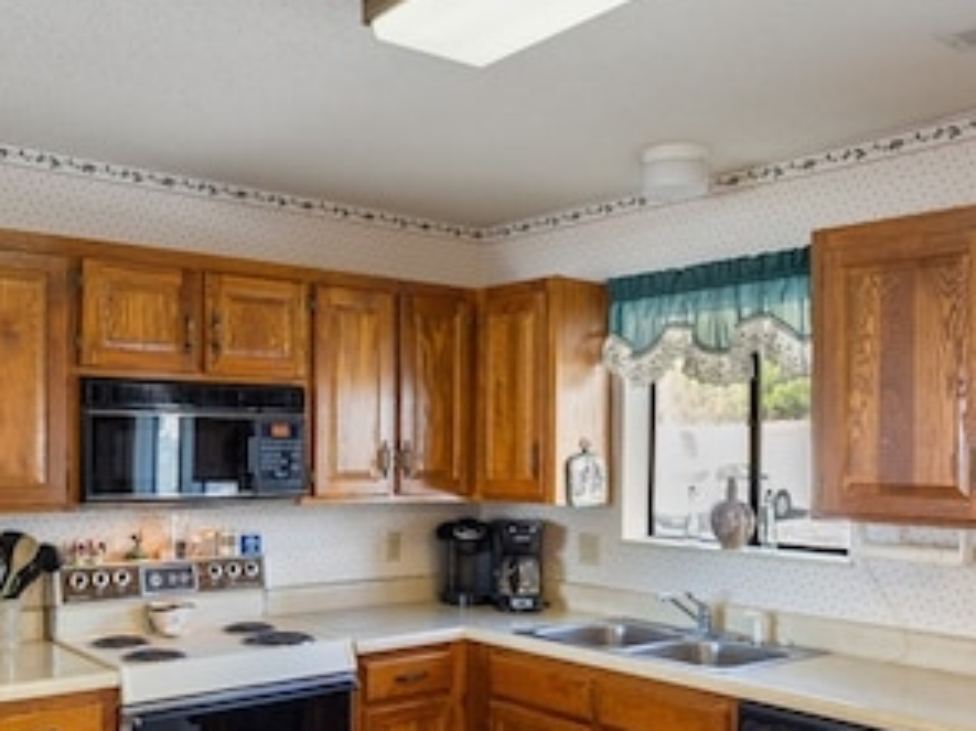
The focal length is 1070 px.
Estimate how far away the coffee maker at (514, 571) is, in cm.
419.5
